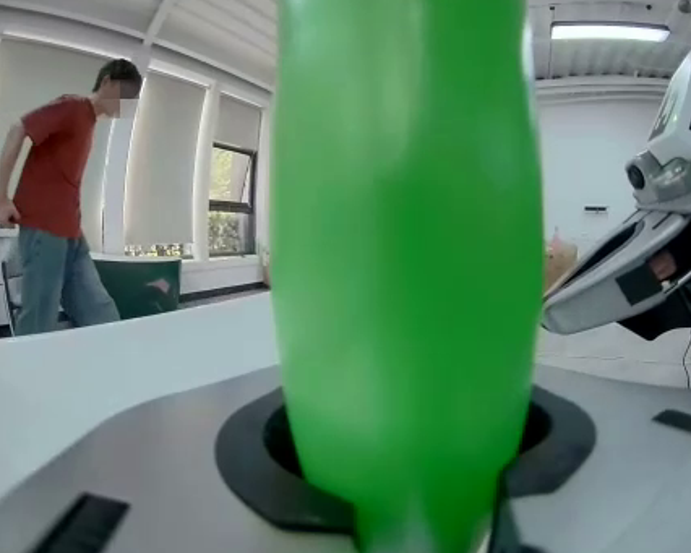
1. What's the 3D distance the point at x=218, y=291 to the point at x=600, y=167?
About 4.89 m
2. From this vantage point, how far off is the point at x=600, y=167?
About 1.72 m
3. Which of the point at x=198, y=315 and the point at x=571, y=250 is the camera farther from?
The point at x=571, y=250
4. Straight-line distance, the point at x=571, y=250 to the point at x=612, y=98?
About 2.20 m
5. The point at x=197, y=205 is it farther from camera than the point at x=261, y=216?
No
